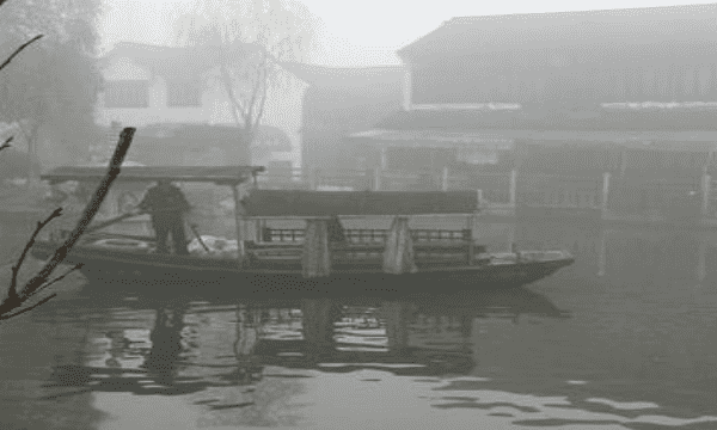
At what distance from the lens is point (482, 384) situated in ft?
34.3

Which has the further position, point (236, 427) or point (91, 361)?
point (91, 361)

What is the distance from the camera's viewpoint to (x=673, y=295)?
1677 centimetres

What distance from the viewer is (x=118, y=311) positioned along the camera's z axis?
48.2 ft

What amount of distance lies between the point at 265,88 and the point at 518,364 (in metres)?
34.4

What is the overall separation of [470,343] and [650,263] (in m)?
10.0

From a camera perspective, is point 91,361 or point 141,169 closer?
point 91,361

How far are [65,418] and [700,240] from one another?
21.5 metres

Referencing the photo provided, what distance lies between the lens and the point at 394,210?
16.2 metres

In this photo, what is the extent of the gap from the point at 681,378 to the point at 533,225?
18.2m

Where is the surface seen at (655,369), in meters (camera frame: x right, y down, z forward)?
(4.09, 2.13, 11.19)

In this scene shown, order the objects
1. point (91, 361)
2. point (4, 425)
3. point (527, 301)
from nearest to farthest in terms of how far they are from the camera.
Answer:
point (4, 425), point (91, 361), point (527, 301)

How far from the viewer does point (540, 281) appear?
1834 cm

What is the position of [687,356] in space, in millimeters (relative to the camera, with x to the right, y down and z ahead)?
(4846, 2084, 11945)

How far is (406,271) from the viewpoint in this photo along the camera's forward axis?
15.9 metres

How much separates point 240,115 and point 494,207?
65.3 ft

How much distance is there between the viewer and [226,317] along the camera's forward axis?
1441 centimetres

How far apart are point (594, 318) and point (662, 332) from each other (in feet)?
4.35

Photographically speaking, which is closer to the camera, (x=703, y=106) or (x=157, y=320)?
(x=157, y=320)

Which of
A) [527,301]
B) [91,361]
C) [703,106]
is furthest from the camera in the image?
[703,106]

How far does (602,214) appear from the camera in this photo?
29000 millimetres

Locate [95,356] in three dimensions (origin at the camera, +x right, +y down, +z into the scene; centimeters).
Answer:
(-375, 202, 1155)

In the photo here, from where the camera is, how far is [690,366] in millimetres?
11398
